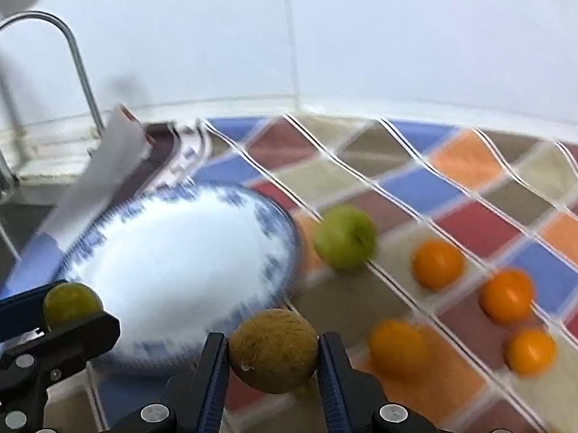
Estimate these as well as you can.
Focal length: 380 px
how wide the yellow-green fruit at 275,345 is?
27 millimeters
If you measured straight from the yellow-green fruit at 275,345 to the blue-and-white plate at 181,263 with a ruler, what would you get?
218 millimeters
